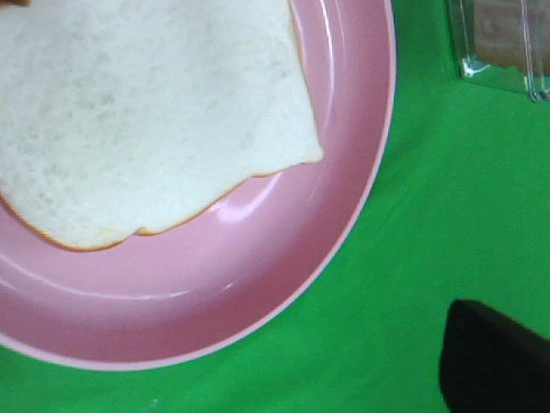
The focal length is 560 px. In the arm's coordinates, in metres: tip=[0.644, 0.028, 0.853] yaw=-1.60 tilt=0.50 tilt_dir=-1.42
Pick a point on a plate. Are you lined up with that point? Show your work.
Plate: at (155, 300)
Where the gripper would land: (84, 217)
Gap right in the picture: about 0.032 m
Gap up in the picture: about -0.045 m
Picture right, in the arm's axes = (cos(yaw), sin(yaw)) = (cos(-1.60), sin(-1.60)) = (-0.029, -1.000)
Picture up, in the arm's axes = (-sin(yaw), cos(yaw)) = (1.000, -0.029)
Move = gap right * picture right + gap up * picture up = 0.032 * (-0.029, -1.000) + (-0.045) * (1.000, -0.029) = (-0.046, -0.031) m
New position = tip + move = (0.644, 0.028) + (-0.046, -0.031) = (0.598, -0.003) m
Distance to move = sqrt((-0.046)^2 + (-0.031)^2) = 0.055 m
Lined up (within 0.02 m)? 0.055 >= 0.02, so no
